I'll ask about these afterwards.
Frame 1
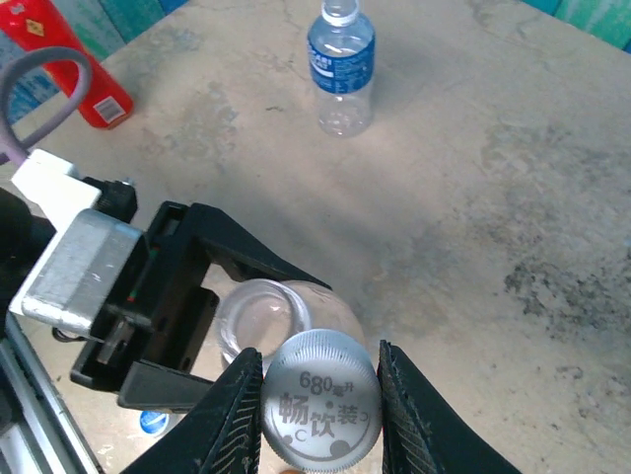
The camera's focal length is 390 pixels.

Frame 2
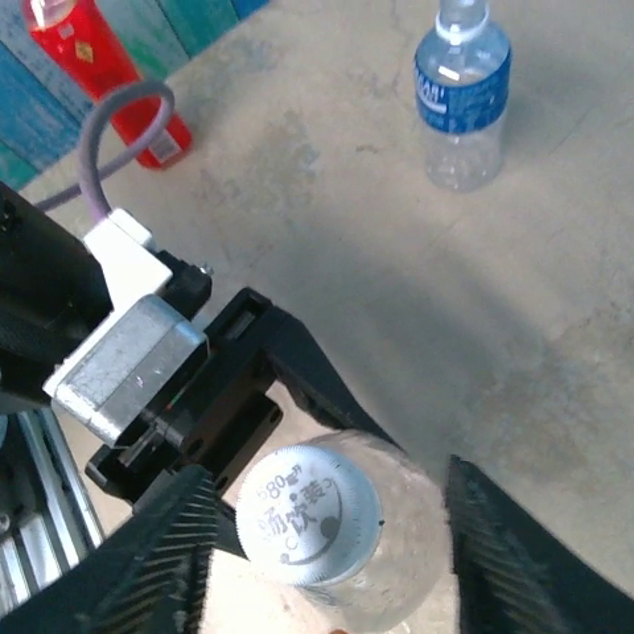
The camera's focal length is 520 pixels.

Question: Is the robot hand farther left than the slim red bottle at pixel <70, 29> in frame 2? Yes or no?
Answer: No.

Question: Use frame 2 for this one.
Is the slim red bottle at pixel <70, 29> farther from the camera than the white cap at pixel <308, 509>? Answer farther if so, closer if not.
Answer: Farther.

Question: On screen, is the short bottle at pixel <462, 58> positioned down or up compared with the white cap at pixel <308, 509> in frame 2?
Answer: Up.

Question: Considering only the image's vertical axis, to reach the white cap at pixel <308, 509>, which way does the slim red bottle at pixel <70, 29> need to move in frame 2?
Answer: Down.

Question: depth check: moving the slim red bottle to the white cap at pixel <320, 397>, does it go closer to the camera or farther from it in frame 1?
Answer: Closer.

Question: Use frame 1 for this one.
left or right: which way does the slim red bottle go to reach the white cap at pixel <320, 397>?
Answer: Right.

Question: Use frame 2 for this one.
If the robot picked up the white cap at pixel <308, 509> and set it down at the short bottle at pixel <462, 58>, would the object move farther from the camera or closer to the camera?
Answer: Farther.

